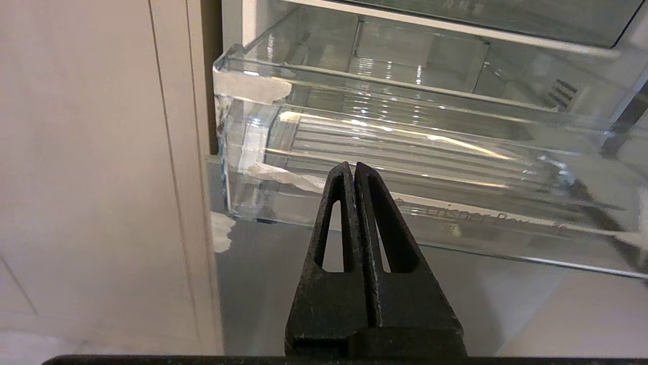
### Could you estimate how far pixel (x=202, y=89) is from the camera? Tell me briefly.
51.7 centimeters, roughly.

